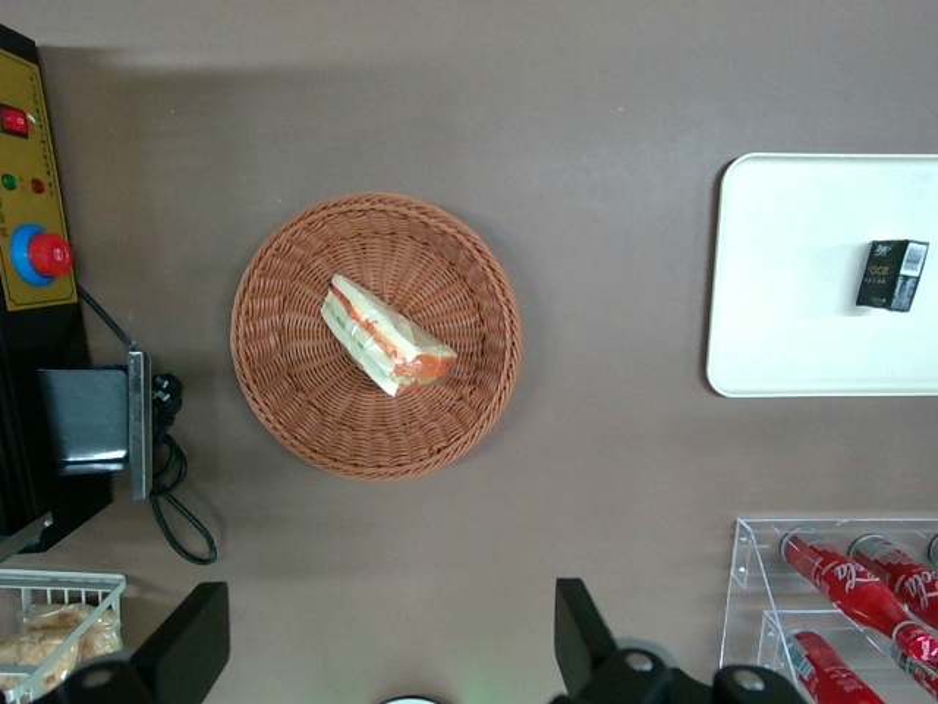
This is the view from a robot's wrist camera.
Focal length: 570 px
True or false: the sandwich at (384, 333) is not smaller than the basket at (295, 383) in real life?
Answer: false
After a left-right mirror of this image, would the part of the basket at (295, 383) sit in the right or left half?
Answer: right
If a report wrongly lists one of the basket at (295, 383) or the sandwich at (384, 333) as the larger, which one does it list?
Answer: the sandwich
